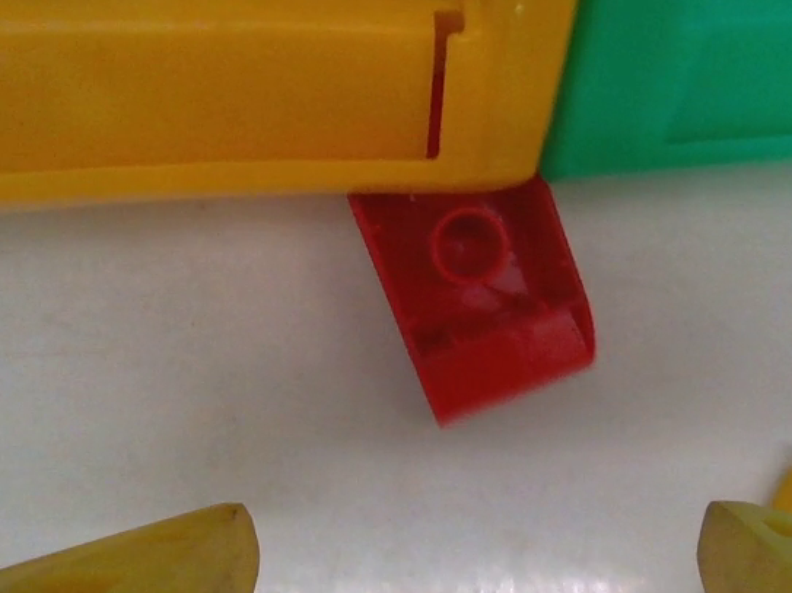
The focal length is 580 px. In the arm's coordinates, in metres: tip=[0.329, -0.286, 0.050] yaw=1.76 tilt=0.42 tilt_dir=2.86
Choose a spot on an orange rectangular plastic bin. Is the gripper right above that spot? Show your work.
Orange rectangular plastic bin: pixel (153, 86)
Going straight down, the gripper lands at: (450, 475)
Offset right in the picture: about -0.040 m
Offset up in the picture: about 0.065 m
Picture right, in the arm's axes = (cos(yaw), sin(yaw)) = (cos(1.76), sin(1.76)) = (-0.188, 0.982)
Picture up, in the arm's axes = (-sin(yaw), cos(yaw)) = (-0.982, -0.188)
Move = offset right * picture right + offset up * picture up = -0.040 * (-0.188, 0.982) + 0.065 * (-0.982, -0.188) = (-0.056, -0.052) m
Goal = tip + move = (0.329, -0.286) + (-0.056, -0.052) = (0.273, -0.338) m
Length of the move = sqrt((-0.056)^2 + (-0.052)^2) = 0.076 m
Lined up (within 0.02 m)? 0.076 >= 0.02, so no
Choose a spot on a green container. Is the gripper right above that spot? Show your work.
Green container: pixel (697, 66)
Going straight down, the gripper lands at: (450, 475)
Offset right in the picture: about 0.026 m
Offset up in the picture: about 0.068 m
Picture right, in the arm's axes = (cos(yaw), sin(yaw)) = (cos(1.76), sin(1.76)) = (-0.188, 0.982)
Picture up, in the arm's axes = (-sin(yaw), cos(yaw)) = (-0.982, -0.188)
Move = offset right * picture right + offset up * picture up = 0.026 * (-0.188, 0.982) + 0.068 * (-0.982, -0.188) = (-0.072, 0.013) m
Goal = tip + move = (0.329, -0.286) + (-0.072, 0.013) = (0.257, -0.273) m
Length of the move = sqrt((-0.072)^2 + 0.013^2) = 0.073 m
Lined up (within 0.02 m)? 0.073 >= 0.02, so no
